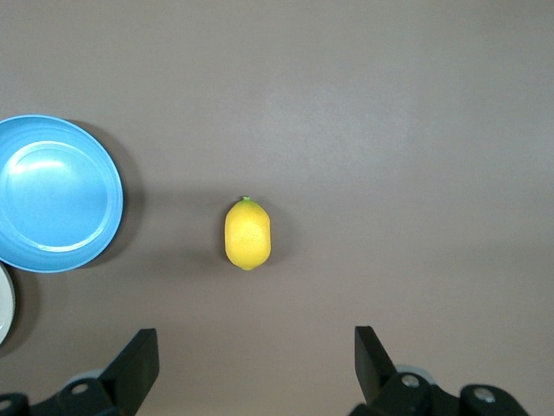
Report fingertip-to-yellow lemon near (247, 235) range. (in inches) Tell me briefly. 9.6 in, roughly.
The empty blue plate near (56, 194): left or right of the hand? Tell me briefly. Left, as far as I can tell.
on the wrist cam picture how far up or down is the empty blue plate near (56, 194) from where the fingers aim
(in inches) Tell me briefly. Approximately 1.9 in up.
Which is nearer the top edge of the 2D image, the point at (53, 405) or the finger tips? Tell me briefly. The finger tips are closer to the top edge than the point at (53, 405).
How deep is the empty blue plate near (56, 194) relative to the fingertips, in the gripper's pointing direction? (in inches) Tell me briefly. The empty blue plate near (56, 194): 10.9 in.
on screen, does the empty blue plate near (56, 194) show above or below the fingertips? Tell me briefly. In the 2D image, the empty blue plate near (56, 194) is above the fingertips.
